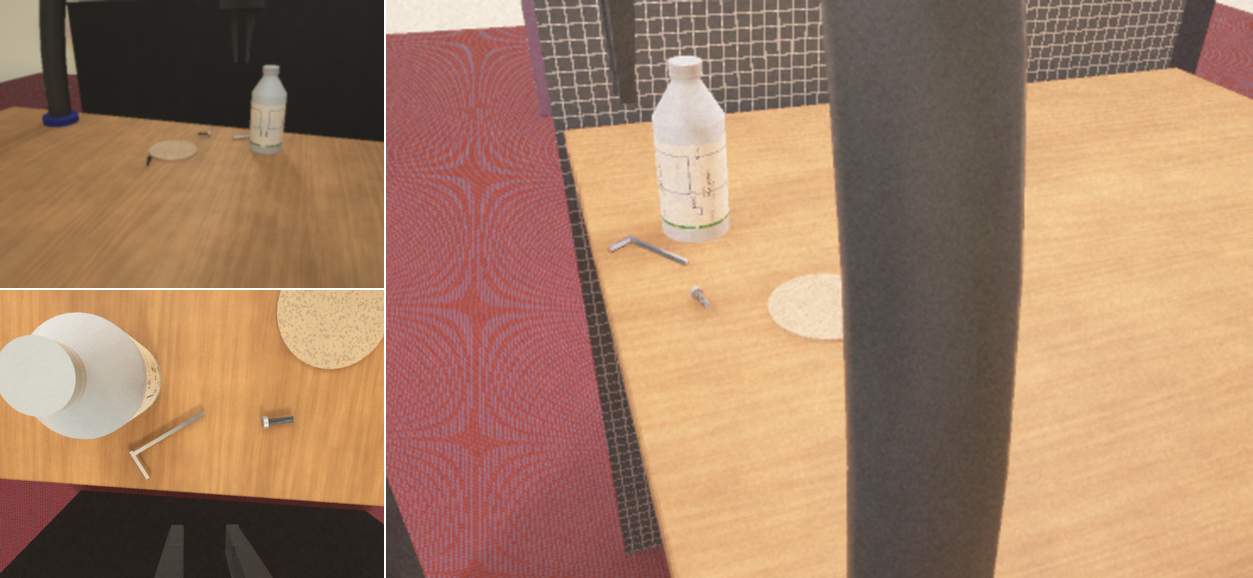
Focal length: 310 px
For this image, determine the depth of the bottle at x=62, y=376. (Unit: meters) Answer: Around 0.117 meters.
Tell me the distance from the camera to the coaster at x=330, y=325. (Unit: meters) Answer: The coaster at x=330, y=325 sits about 0.273 meters away.
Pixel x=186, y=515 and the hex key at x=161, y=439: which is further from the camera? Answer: Pixel x=186, y=515 is further.
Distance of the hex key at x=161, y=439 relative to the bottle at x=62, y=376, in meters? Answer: About 0.172 meters apart.
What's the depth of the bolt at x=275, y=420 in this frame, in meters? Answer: The depth is 0.283 meters.
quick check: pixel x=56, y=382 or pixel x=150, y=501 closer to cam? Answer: Closer: pixel x=56, y=382
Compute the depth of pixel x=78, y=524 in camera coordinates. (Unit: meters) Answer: The camera is 0.922 meters from pixel x=78, y=524.
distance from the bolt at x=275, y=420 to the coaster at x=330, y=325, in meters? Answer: That's roughly 0.095 meters.
